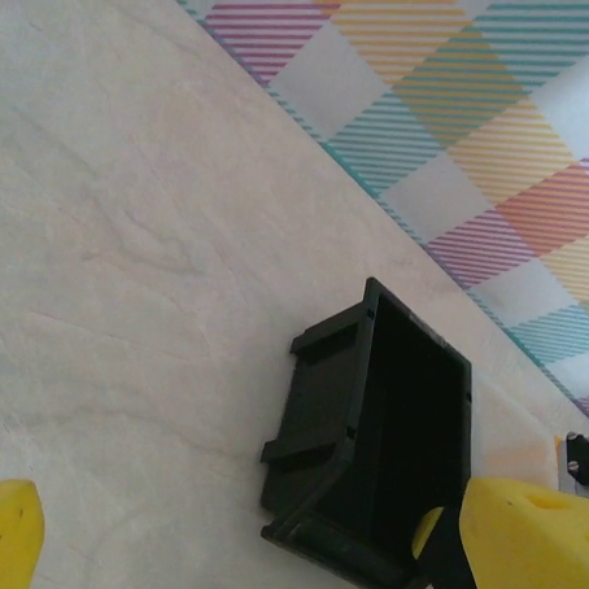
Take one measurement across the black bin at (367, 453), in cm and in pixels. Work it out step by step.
Actual span ≈ 17.6 cm
Edge pixels: (318, 562), (419, 320)
Span in pixels = sqrt((419 - 318)^2 + (562 - 320)^2) = 262 px
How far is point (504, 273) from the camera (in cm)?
60.9
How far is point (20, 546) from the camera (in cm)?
8.5
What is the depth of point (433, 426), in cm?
36.8
